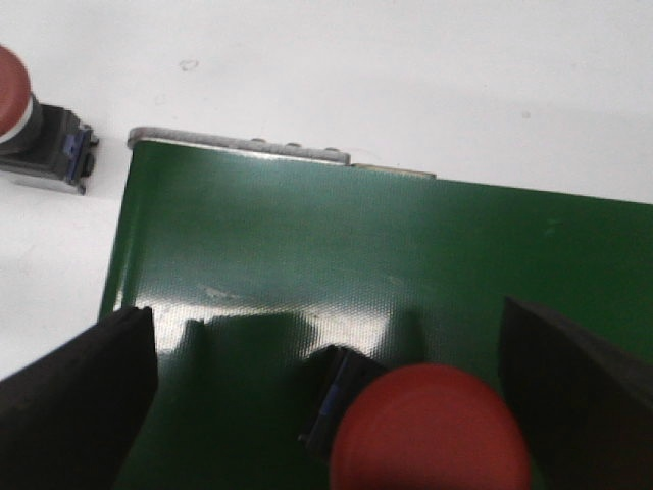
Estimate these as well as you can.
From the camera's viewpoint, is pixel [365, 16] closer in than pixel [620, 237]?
No.
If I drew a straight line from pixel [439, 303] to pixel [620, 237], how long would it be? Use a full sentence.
The segment joining pixel [439, 303] and pixel [620, 237] has a length of 7.4 cm.
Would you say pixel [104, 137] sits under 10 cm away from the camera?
No.
